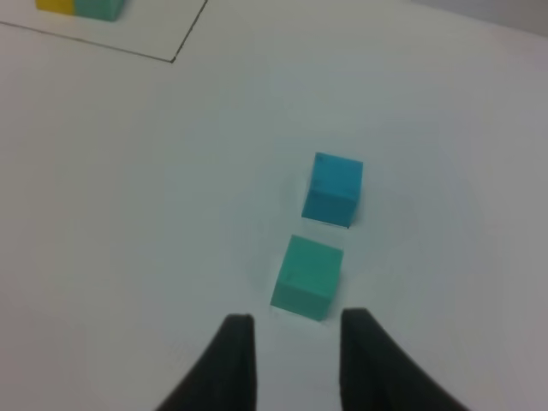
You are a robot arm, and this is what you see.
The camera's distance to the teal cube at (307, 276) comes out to 35.8 cm.
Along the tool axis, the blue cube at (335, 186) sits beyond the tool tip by 28.4 cm.
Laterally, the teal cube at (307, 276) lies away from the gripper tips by 2.1 cm to the right.
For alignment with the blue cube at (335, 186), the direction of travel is right.
